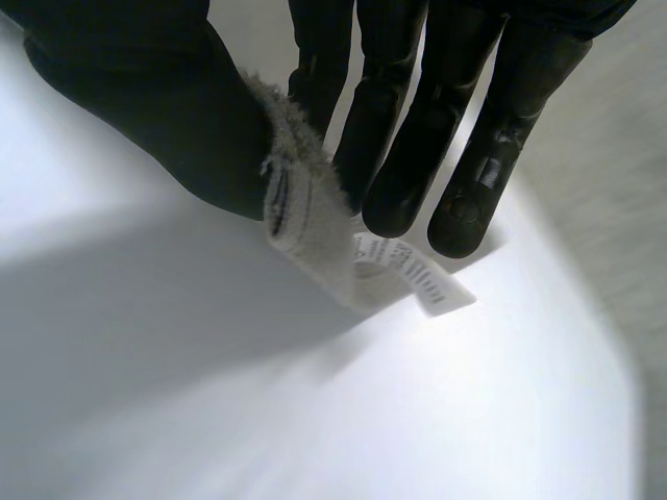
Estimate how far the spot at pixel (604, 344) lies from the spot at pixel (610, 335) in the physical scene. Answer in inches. About 0.6 inches
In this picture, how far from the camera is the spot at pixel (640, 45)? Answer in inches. About 19.2 inches
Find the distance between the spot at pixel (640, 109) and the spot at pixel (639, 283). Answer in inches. About 9.0 inches
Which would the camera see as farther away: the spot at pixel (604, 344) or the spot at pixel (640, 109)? The spot at pixel (604, 344)
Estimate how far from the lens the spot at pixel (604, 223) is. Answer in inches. About 21.9 inches
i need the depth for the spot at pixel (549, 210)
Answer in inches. About 23.3 inches
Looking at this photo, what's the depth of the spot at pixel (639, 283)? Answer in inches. About 21.7 inches
